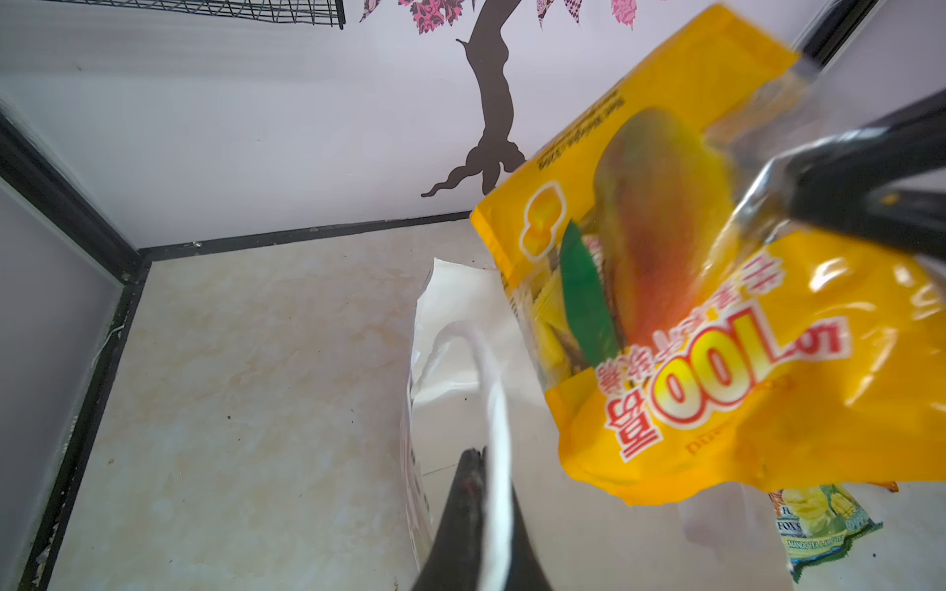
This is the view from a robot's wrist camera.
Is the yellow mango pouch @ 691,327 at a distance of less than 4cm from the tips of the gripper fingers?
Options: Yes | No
No
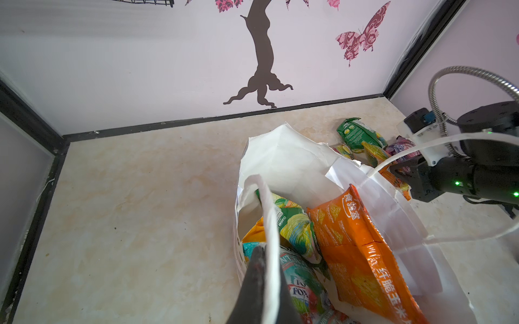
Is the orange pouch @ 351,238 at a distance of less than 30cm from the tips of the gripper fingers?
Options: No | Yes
Yes
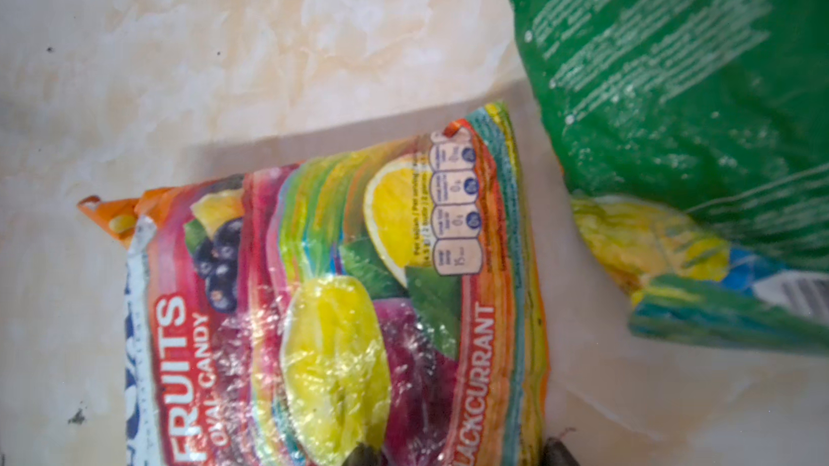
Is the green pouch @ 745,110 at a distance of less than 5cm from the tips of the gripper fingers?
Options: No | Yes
No
